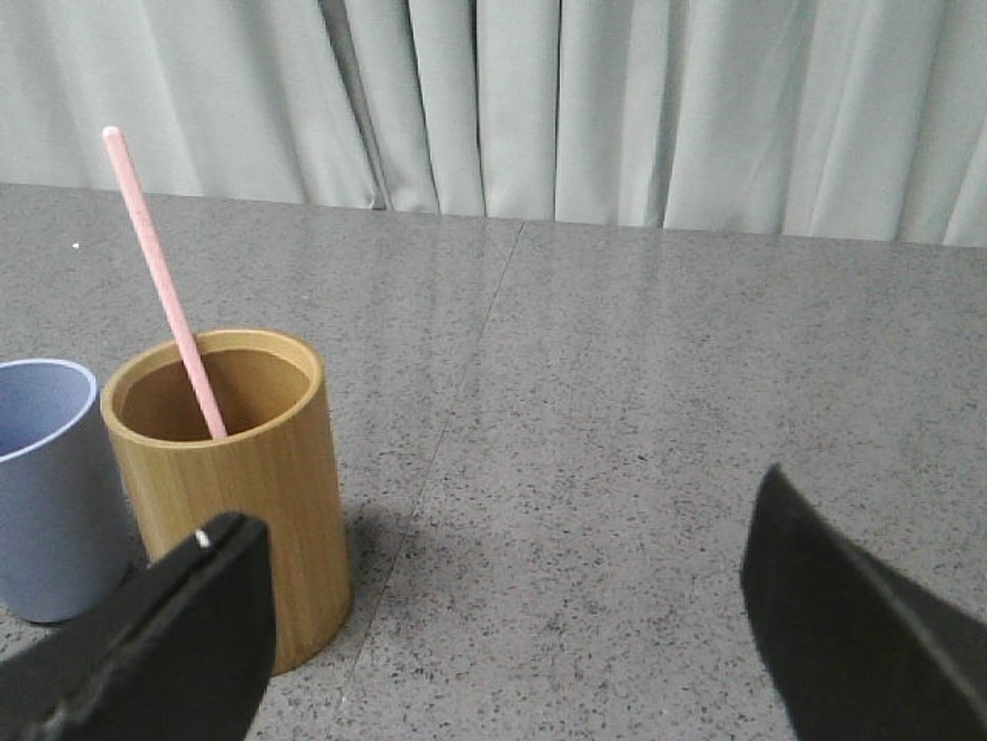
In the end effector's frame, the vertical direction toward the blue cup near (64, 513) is down.
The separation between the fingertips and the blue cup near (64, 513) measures 11.0 inches.
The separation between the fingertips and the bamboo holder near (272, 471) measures 7.3 inches.
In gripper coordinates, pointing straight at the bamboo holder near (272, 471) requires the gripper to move down.
